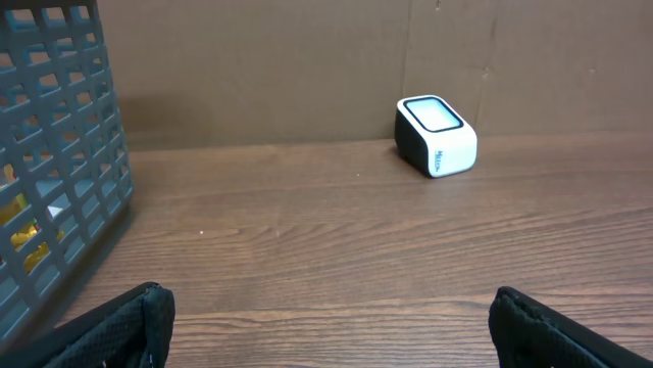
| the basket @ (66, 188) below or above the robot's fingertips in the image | above |
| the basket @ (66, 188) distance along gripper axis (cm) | 18 |
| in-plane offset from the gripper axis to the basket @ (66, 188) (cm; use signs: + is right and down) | (-22, 5) |
